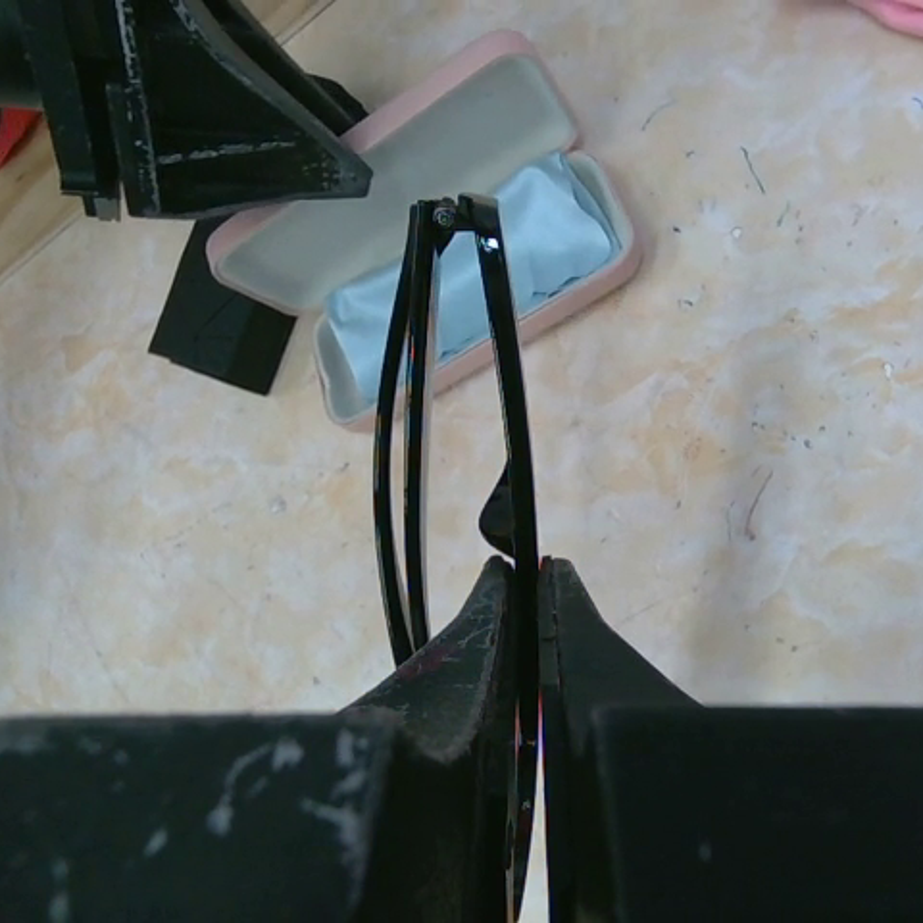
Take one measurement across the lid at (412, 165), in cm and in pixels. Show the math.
Actual size ≈ 16.0 cm
Edges: (229, 286), (549, 77)
Size in the image = √((549 - 229)² + (286 - 77)²) = 382 px
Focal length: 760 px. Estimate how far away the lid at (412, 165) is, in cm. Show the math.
Depth = focal length × actual size / size in the image = 760 × 16.0 / 382 = 31.8 cm
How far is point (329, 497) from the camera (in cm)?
36.8
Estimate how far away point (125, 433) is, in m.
0.434
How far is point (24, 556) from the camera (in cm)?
45.0
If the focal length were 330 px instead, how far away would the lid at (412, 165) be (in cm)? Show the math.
Depth = focal length × actual size / size in the image = 330 × 16.0 / 382 = 13.8 cm
